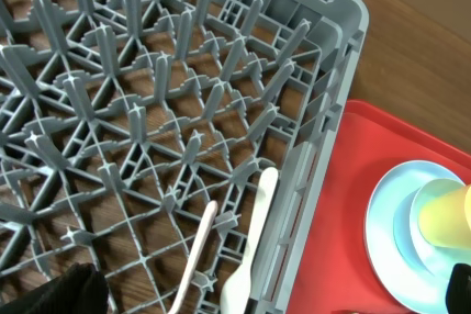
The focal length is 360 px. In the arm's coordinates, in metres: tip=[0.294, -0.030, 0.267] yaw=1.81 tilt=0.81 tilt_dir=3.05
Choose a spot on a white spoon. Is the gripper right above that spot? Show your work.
White spoon: at (253, 249)
Going straight down, the gripper lands at: (183, 270)
Error right in the picture ≈ 0.063 m
Error up in the picture ≈ 0.020 m
Picture right, in the arm's axes = (cos(yaw), sin(yaw)) = (cos(1.81), sin(1.81)) = (-0.237, 0.972)
Picture up, in the arm's axes = (-sin(yaw), cos(yaw)) = (-0.972, -0.237)
Move = error right × picture right + error up × picture up = 0.063 × (-0.237, 0.972) + 0.020 × (-0.972, -0.237) = (-0.034, 0.056) m
New position = tip + move = (0.294, -0.030) + (-0.034, 0.056) = (0.260, 0.026) m
Length of the move = √((-0.034)² + 0.056²) = 0.066 m
Lined up (within 0.02 m)? 0.066 ≥ 0.02, so no
